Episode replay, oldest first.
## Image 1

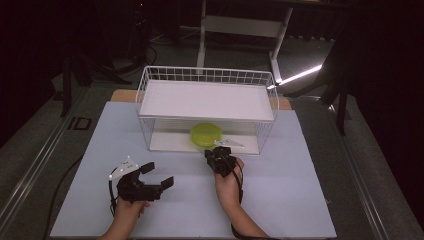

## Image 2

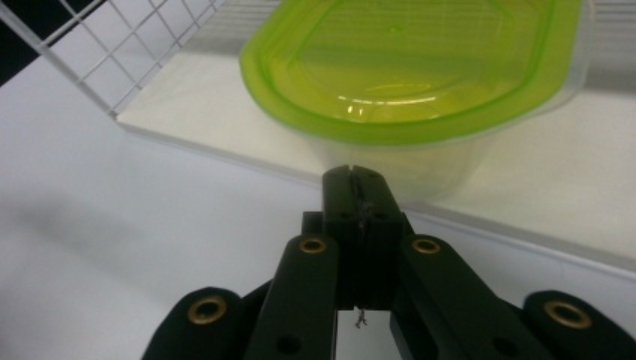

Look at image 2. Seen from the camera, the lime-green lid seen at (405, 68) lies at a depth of 182 mm.
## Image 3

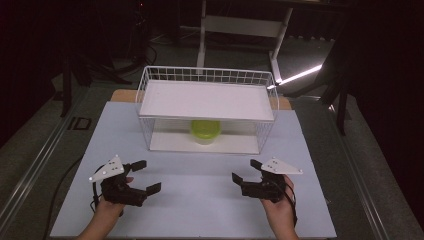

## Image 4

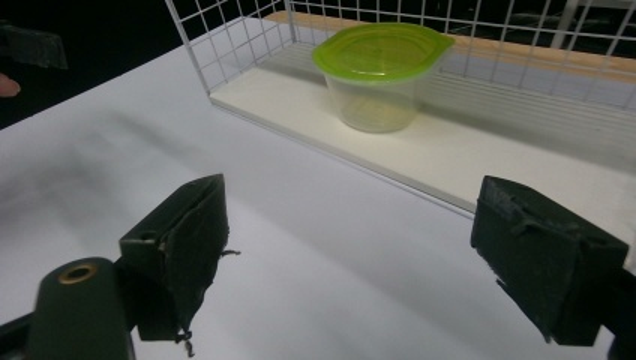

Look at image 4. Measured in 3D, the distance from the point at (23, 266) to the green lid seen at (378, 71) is 317 mm.
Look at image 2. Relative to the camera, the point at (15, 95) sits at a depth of 312 mm.
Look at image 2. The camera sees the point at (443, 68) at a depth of 175 mm.
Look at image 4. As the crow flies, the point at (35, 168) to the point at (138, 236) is 394 mm.
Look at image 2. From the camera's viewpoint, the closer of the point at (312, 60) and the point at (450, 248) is the point at (450, 248).
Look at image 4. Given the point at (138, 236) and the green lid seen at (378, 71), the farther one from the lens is the green lid seen at (378, 71).
